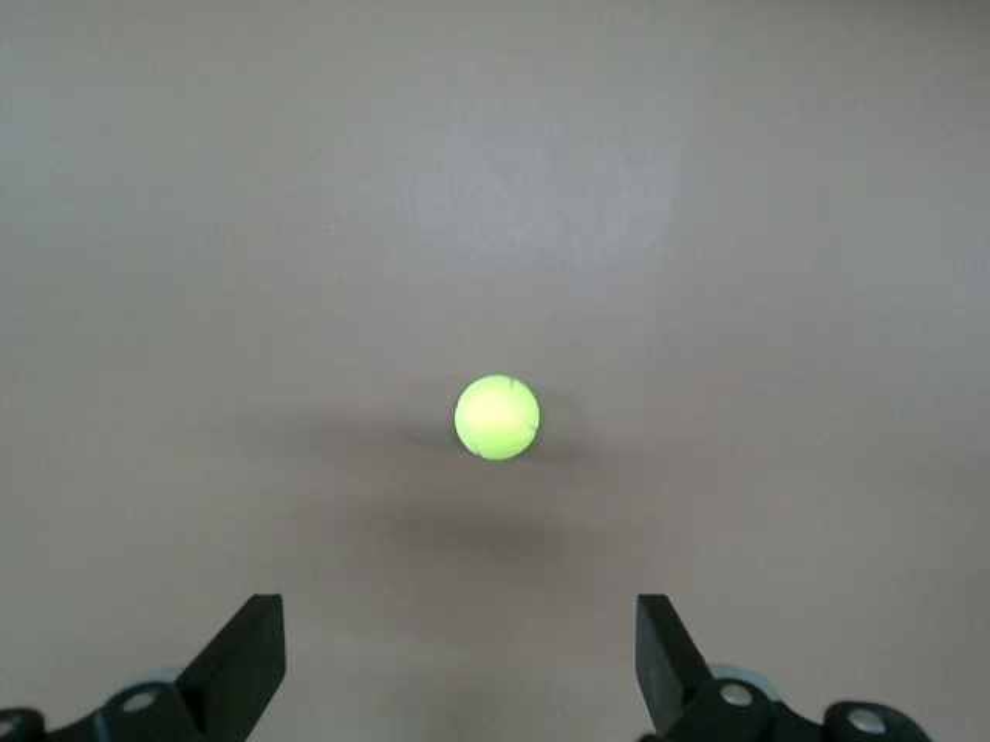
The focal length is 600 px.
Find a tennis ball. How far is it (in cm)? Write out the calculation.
Pixel: (497, 416)
Edge pixels: (455, 418), (539, 418)
Apparent span = 539 - 455 = 84 px
True span ≈ 6.6 cm
Distance from the camera = focal length * true span / apparent span = 600 * 6.6 / 84 = 47.1 cm
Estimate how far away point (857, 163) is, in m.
0.479
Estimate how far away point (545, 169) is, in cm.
48.0
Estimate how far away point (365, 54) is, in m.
0.470
